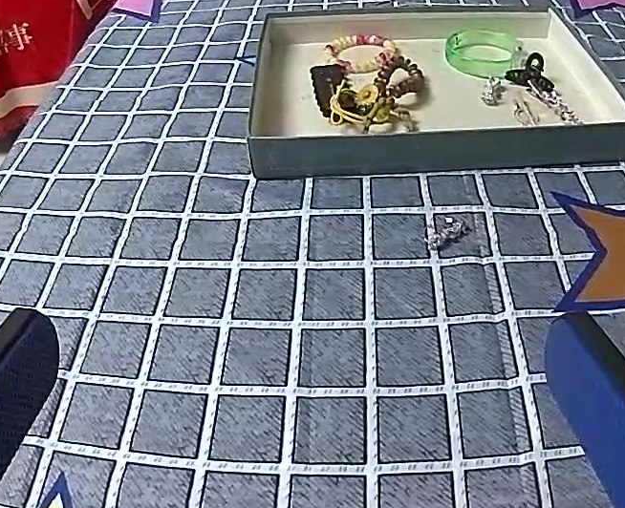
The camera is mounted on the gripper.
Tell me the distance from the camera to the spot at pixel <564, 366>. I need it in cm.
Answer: Depth: 11 cm.
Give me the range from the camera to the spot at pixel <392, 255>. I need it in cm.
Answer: 35 cm.
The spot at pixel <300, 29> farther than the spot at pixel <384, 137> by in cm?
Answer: Close to 16 cm.
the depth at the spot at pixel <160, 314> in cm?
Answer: Roughly 33 cm from the viewpoint.
